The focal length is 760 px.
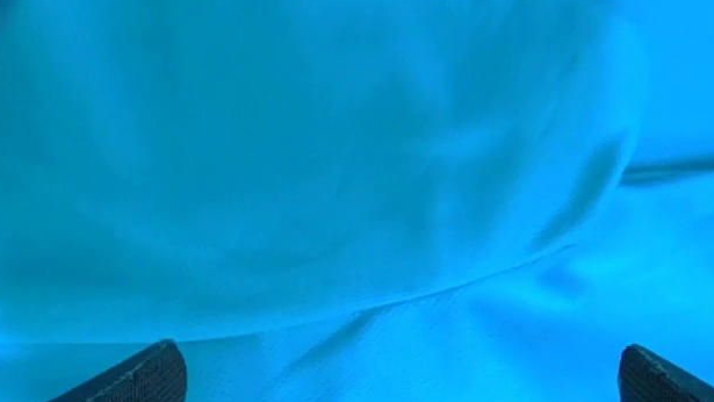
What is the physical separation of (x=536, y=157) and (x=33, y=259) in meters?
0.13

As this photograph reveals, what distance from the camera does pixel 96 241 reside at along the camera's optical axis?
0.597 feet

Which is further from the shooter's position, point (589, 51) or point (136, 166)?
point (589, 51)

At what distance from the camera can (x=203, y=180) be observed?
185mm

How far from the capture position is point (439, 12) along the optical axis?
0.19 meters

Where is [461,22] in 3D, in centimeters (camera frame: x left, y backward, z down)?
(-2.6, -19.2, -4.4)

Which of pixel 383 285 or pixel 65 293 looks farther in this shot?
pixel 383 285

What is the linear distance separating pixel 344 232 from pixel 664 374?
0.10 meters

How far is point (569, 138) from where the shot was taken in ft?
0.69

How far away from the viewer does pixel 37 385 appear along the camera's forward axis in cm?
18.8

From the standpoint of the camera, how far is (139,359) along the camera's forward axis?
0.439 ft

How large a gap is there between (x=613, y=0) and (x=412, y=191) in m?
0.07

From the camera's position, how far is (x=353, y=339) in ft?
0.69

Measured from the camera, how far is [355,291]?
0.678 ft

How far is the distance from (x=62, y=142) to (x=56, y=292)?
0.04m

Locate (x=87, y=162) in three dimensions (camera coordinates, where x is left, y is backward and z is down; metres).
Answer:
(0.061, -0.176, -0.008)

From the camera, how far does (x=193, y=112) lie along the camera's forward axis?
17.9cm

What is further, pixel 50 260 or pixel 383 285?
pixel 383 285

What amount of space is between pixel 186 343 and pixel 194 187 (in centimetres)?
4.2

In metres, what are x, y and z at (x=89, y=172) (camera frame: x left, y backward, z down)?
(0.061, -0.177, -0.006)
